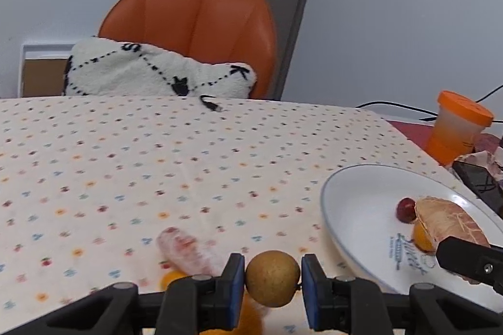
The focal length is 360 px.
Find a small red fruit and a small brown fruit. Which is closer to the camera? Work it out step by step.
Small red fruit: pixel (405, 209), depth ~ 34.3 cm
Small brown fruit: pixel (271, 280), depth ~ 13.7 cm
Compare the depths: 13.7 < 34.3
Closer: small brown fruit
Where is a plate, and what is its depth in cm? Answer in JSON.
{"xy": [360, 196], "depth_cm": 34.7}
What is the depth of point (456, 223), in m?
0.20
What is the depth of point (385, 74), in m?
1.27
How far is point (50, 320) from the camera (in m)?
0.07
